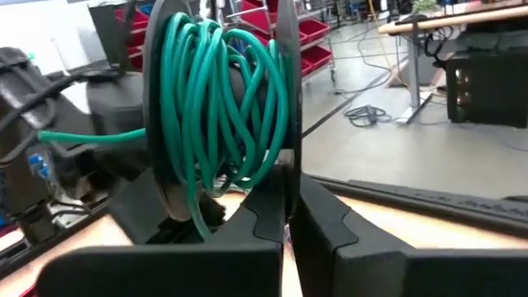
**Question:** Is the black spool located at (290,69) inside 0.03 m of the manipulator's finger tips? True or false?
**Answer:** False.

